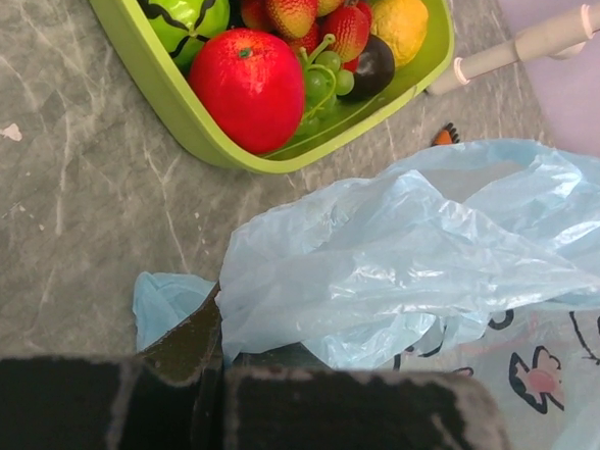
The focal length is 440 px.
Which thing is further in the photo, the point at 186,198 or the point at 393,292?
the point at 186,198

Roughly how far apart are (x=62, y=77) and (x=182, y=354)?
0.912 feet

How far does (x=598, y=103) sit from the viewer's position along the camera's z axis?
32.01 inches

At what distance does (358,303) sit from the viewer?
96 millimetres

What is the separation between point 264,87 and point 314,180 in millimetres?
171

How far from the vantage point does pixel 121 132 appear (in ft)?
1.01

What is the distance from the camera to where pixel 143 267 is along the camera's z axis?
30.3 centimetres

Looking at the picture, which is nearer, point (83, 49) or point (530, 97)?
point (83, 49)

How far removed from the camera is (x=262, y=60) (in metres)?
0.26

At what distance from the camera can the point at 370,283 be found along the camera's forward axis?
0.324 feet

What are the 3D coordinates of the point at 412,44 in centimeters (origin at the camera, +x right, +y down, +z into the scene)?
(11.3, -18.2, 45.8)

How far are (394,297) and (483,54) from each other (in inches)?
19.78

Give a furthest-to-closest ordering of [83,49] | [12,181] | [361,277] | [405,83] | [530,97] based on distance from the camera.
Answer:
[530,97]
[405,83]
[83,49]
[12,181]
[361,277]

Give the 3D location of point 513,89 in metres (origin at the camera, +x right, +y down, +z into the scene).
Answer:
(0.350, -0.223, 0.759)

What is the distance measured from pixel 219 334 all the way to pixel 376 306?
0.03 metres

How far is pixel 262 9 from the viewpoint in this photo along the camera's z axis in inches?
12.02

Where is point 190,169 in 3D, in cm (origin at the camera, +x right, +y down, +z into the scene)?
(-8.6, -4.3, 33.9)

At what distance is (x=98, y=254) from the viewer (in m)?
0.28

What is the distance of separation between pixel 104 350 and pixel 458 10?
0.67 m

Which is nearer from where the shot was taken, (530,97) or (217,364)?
(217,364)

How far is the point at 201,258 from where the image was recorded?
33.5cm

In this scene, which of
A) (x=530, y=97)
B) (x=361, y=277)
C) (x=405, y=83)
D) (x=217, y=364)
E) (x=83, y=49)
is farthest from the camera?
(x=530, y=97)
